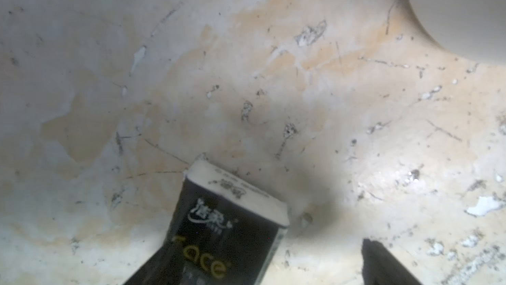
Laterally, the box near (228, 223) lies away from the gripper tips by two centimetres to the left.
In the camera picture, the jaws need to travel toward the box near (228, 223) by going up.
